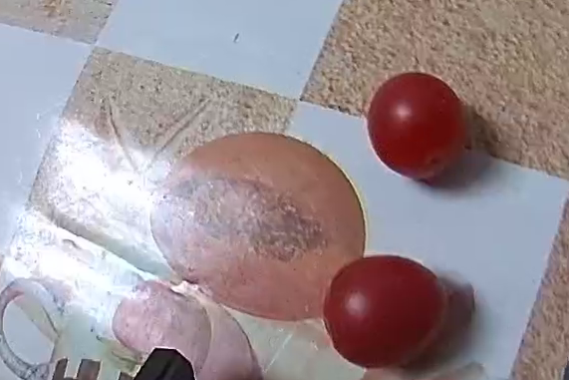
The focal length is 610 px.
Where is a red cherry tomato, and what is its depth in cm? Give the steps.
Pixel: (383, 304)
Endpoints: (323, 311), (445, 311)
Apparent size = 445 - 323 = 122 px
True size ~ 2.4 cm
Depth = focal length * true size / apparent size = 610 * 2.4 / 122 = 12.0 cm
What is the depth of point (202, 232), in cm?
14.1
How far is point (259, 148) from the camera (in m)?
0.144
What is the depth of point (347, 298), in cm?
11.4
